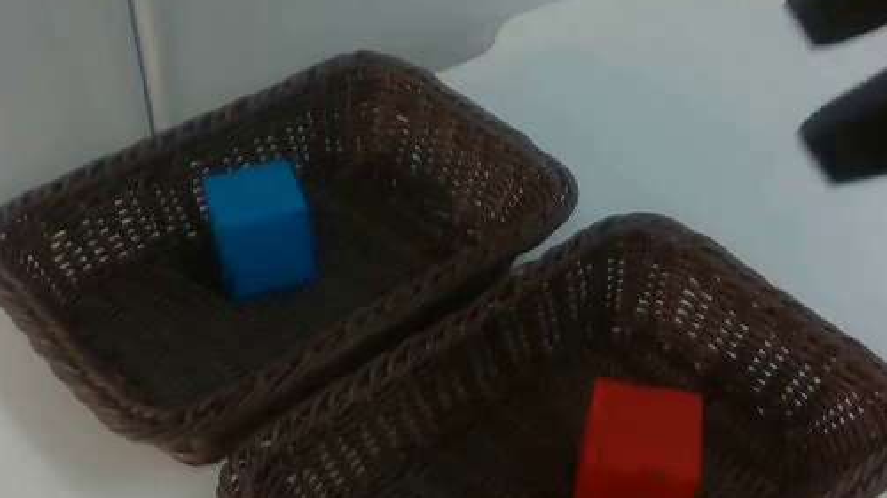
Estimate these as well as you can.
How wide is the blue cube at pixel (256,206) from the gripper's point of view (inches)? The blue cube at pixel (256,206): about 2.0 inches.
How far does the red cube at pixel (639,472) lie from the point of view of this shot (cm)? It's about 47.7 centimeters away.
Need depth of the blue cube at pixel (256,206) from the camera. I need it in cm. It's about 57.6 centimeters away.
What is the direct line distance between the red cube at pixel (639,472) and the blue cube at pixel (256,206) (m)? Close to 0.242 meters.
